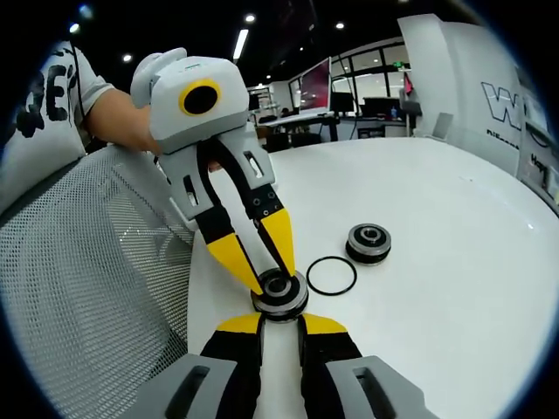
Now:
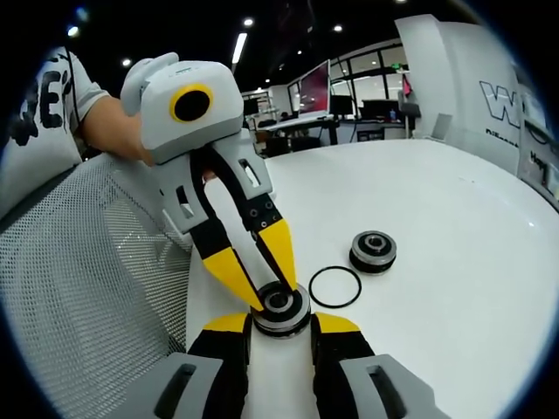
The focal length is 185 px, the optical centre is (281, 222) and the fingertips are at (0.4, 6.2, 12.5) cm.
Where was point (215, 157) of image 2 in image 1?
[221, 149]
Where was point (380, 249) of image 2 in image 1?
[375, 240]
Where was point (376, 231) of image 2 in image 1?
[371, 224]
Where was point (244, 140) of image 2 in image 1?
[250, 133]
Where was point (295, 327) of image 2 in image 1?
[291, 311]
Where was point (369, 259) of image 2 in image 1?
[365, 250]
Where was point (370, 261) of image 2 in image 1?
[366, 252]
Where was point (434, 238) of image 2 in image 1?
[429, 233]
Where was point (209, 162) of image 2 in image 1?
[214, 154]
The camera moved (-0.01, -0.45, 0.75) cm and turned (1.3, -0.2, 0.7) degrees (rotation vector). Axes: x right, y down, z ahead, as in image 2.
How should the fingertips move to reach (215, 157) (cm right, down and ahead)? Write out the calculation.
In image 1: (221, 149)
Lens distortion: small
Corrected for the turn = (221, 149) rotated by (-1.3, 0.2, -0.7) degrees = (221, 155)
Parallax in x = 221 - 215 = 6 px, too small to triangulate
Depth ≈ 13.5 cm
Right of the camera ≈ -5.3 cm
Down from the camera ≈ -5.2 cm
From the fingertips = (right, down, depth) - fingertips = (-5.3, -5.2, 13.5) - (0.4, 6.2, 12.5) = (-5.7, -11.4, 1.0) cm
If I closed now, would that point be between the fingertips? no
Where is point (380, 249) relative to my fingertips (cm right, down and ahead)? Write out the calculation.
In image 1: (375, 240)
Lens distortion: too large to triangulate
Depth ≈ 13.7 cm
Right of the camera ≈ 8.2 cm
Down from the camera ≈ 2.2 cm
From the fingertips = (right, down, depth) - fingertips = (8.2, 2.2, 13.7) - (0.4, 6.2, 12.5) = (7.8, -4.0, 1.2) cm
If I closed now, would that point be between the fingertips? no
